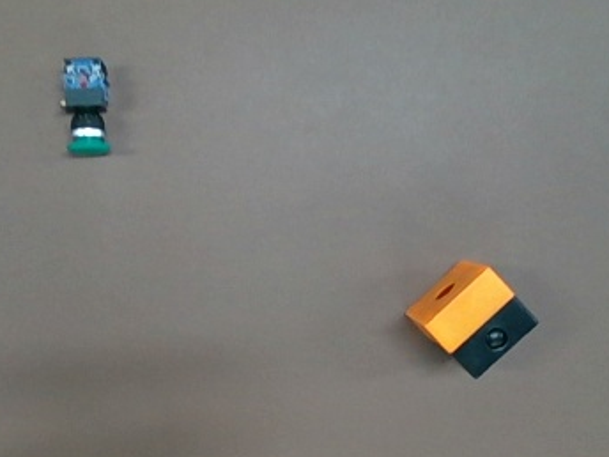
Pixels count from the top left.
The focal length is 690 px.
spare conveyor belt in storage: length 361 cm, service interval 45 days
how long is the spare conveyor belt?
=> 361 cm
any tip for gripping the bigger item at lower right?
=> rotate gripper to match its faces
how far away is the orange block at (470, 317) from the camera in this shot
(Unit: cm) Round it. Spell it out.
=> Fifty-eight centimetres
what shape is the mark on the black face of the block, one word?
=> circle
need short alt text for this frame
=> two small objects on a plain grey surface
